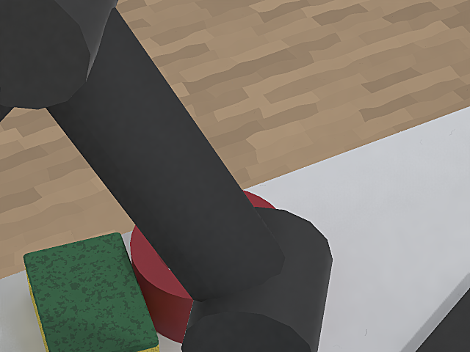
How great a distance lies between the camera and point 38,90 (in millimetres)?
589

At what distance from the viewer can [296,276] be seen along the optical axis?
2.256 feet

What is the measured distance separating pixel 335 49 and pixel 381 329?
1.491m

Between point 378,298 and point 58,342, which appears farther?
point 378,298

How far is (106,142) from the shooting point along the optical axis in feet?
2.027

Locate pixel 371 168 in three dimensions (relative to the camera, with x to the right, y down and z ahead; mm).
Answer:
(106, -6, 1063)

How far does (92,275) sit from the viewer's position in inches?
36.72

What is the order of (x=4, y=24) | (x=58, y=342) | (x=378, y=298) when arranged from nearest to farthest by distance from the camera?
(x=4, y=24), (x=58, y=342), (x=378, y=298)

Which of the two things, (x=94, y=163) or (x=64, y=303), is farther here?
(x=64, y=303)

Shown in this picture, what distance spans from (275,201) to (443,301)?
15.6 cm

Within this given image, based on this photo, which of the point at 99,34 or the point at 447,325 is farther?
the point at 447,325

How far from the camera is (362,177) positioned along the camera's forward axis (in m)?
1.055

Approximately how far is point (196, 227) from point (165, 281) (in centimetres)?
27.2

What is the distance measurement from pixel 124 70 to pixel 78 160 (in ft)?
5.274

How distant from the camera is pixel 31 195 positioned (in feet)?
7.031

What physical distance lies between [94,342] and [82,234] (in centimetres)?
119.7

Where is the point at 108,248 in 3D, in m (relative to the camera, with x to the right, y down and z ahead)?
(-0.087, 0.050, 0.951)

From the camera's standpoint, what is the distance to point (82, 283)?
927 mm

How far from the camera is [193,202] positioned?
643 mm

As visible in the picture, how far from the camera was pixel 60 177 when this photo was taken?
2.172m

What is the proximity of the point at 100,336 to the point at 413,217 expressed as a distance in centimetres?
26.6

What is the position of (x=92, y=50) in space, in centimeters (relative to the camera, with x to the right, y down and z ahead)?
(-5.9, -5.2, 57.2)

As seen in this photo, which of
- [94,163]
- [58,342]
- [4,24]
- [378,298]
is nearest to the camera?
[4,24]
